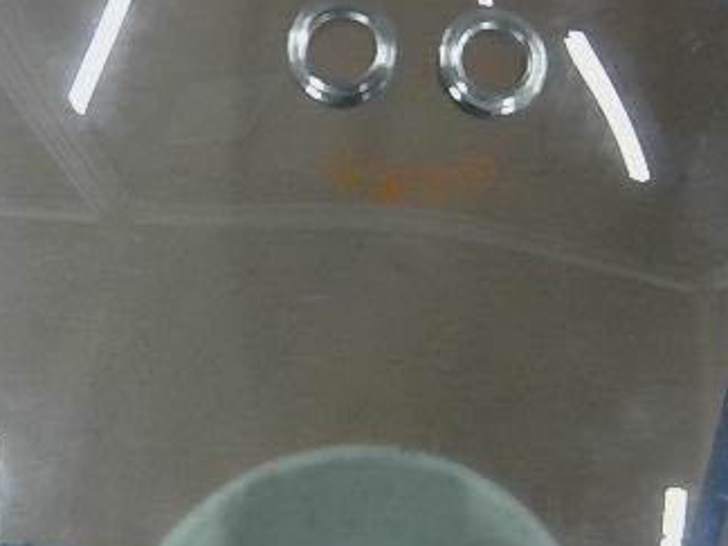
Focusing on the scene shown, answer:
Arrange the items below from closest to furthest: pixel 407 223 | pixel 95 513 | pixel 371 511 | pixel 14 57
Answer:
pixel 371 511 < pixel 14 57 < pixel 407 223 < pixel 95 513

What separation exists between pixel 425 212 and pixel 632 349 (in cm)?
7.8

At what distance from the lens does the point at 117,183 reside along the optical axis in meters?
0.294

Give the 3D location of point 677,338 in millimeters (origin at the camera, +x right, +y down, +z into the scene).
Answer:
(95, 20, 327)

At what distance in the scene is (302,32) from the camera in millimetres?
286

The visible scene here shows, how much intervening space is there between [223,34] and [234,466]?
129mm

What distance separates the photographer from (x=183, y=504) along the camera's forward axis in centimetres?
32.2

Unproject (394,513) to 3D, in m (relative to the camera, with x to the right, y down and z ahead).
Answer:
(0.004, 0.036, 0.156)

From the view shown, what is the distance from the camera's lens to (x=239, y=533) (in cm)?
15.6

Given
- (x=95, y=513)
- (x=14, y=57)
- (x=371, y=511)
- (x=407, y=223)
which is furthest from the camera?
(x=95, y=513)

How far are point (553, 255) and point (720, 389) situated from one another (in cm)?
7.4

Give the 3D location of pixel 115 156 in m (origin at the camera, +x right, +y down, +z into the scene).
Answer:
(-0.070, -0.033, 0.291)

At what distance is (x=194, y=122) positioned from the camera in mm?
290

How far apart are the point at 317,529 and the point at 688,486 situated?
222 millimetres

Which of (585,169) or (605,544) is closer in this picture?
(585,169)

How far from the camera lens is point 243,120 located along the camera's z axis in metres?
0.292

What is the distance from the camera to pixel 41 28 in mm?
274

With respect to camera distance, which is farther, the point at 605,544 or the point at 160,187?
the point at 605,544

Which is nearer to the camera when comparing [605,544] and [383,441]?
[383,441]

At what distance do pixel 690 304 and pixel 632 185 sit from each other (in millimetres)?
44

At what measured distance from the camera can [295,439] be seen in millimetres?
317

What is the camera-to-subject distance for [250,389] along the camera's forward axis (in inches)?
12.33

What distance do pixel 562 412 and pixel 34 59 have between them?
0.608 feet
